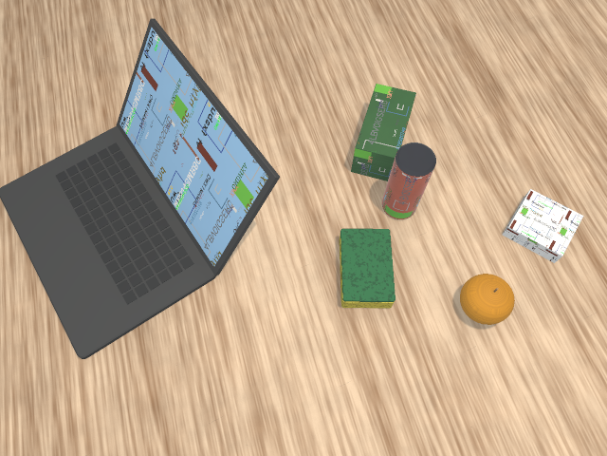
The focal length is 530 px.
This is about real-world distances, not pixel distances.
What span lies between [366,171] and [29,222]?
53.3cm

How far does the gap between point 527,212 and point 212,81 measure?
56.1cm

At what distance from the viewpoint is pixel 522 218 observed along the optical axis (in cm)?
78.8

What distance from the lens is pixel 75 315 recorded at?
730 mm

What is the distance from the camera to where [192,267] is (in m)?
0.76

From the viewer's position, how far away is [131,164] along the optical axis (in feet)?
2.76

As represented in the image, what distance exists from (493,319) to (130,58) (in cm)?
75.6

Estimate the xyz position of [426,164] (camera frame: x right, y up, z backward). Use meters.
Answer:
(0.160, 0.082, -0.701)

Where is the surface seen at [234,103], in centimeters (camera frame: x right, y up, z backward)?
(-12.0, 21.7, -91.1)

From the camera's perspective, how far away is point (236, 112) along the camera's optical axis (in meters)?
0.90

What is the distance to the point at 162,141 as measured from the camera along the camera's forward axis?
788 mm

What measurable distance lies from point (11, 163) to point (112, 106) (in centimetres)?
19.4

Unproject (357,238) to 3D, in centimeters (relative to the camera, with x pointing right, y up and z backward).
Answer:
(7.6, -1.6, -76.3)

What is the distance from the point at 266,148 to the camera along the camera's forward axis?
870 mm

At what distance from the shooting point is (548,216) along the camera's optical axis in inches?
31.09

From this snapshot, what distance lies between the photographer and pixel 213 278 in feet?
2.51

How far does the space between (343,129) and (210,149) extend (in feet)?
0.88

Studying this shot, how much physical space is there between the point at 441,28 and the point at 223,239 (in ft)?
1.93
